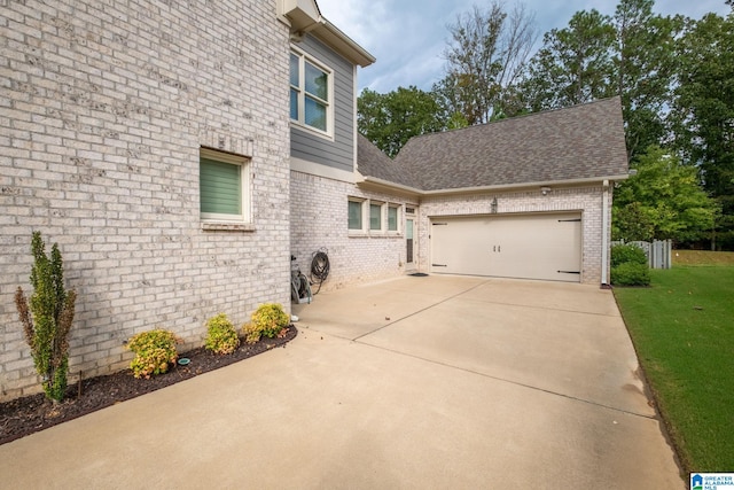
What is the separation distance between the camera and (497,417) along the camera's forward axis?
2.43m

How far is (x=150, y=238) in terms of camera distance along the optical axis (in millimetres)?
3307

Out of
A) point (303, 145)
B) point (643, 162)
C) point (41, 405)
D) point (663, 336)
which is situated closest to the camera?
point (41, 405)

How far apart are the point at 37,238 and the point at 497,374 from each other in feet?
14.1

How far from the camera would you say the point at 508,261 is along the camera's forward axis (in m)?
10.2

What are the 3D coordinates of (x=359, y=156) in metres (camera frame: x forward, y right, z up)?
(9.69, -0.23, 2.76)

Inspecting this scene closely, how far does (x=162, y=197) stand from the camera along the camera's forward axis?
3393mm

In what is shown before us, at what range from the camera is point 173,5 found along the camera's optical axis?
3527 millimetres

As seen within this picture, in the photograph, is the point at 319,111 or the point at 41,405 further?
the point at 319,111

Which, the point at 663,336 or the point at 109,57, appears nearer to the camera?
the point at 109,57

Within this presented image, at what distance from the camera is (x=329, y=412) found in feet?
8.14

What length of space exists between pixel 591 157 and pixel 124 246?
11.2 metres

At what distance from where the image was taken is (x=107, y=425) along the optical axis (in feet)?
7.67

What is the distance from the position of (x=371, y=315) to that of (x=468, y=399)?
9.63 ft

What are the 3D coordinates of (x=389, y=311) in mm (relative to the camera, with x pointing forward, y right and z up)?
(5734, 414, -1233)

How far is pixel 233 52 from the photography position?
409cm

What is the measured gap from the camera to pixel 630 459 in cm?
197

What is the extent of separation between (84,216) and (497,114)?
24008 millimetres

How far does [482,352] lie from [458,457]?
6.47 feet

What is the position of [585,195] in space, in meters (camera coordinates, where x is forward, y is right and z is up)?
(8.87, 6.26, 1.41)

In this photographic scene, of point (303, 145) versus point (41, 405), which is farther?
point (303, 145)

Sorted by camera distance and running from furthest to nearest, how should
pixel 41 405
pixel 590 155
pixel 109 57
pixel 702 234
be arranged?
pixel 702 234, pixel 590 155, pixel 109 57, pixel 41 405

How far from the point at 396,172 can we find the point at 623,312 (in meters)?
7.65
